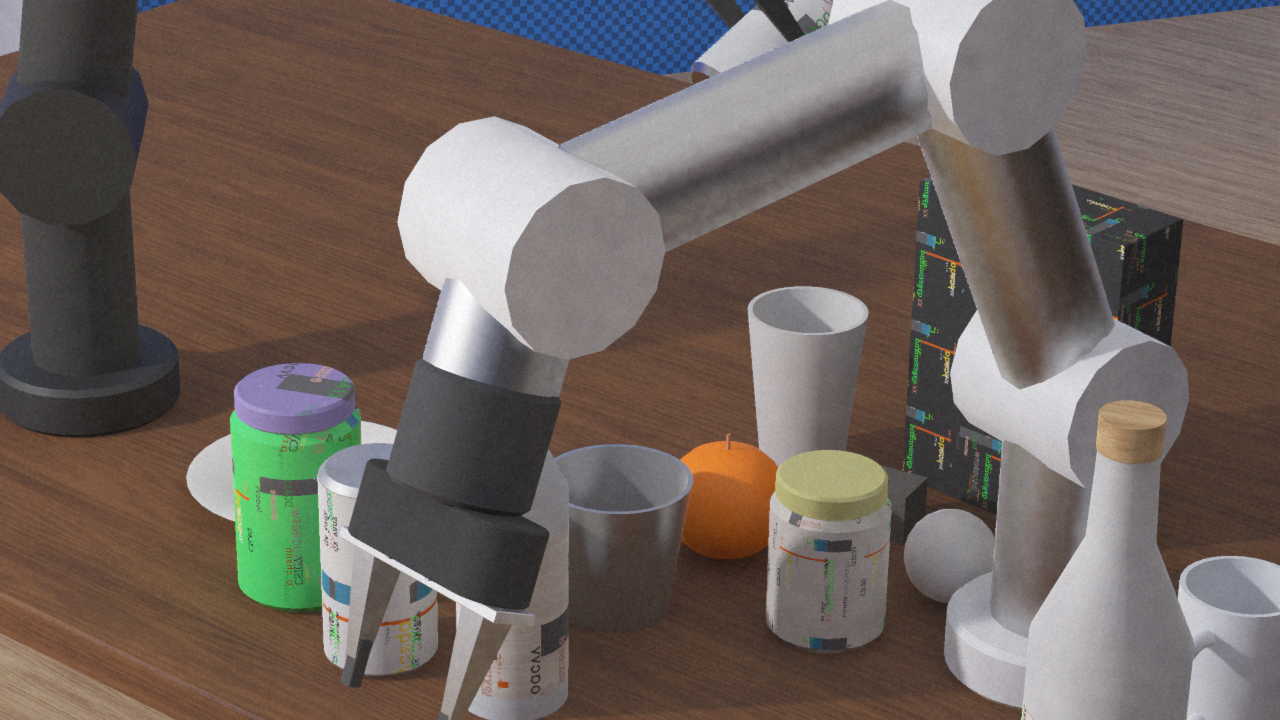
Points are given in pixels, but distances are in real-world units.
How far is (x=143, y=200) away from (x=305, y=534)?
69.7cm

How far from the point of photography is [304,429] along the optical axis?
165.9 centimetres

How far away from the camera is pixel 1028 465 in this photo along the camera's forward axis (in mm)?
1588

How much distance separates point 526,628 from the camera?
1580 mm

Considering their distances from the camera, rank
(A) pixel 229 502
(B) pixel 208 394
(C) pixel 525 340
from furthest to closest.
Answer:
(B) pixel 208 394
(A) pixel 229 502
(C) pixel 525 340

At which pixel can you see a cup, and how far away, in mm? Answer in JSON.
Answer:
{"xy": [805, 367], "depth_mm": 1831}

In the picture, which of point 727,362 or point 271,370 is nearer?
point 271,370

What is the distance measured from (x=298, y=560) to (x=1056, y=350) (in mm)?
469

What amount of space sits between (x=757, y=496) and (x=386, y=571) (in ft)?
1.246

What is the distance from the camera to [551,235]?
51.86 inches

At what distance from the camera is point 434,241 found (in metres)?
1.359

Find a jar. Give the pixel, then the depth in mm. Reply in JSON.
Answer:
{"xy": [284, 476], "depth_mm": 1668}

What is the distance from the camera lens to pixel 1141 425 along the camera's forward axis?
127.2 centimetres

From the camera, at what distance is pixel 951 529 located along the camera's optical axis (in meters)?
1.706

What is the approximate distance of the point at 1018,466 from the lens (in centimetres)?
159.3

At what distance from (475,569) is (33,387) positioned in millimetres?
664

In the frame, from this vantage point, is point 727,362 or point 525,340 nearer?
point 525,340

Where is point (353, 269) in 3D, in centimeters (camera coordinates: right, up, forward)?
(-21.9, 6.9, 218.7)

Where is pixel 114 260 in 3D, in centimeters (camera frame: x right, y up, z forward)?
(-34.9, 6.6, 190.5)
